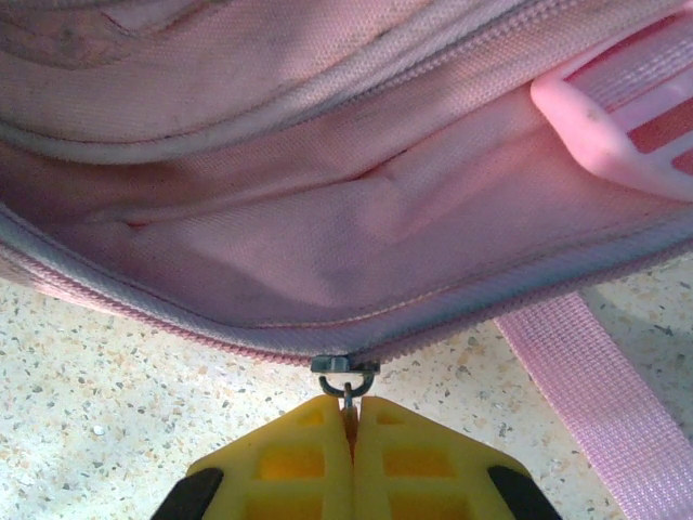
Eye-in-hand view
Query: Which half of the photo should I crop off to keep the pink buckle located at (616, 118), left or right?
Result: left
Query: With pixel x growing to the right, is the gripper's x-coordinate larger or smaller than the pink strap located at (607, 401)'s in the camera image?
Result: smaller
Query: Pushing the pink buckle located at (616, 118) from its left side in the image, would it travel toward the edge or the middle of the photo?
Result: the edge
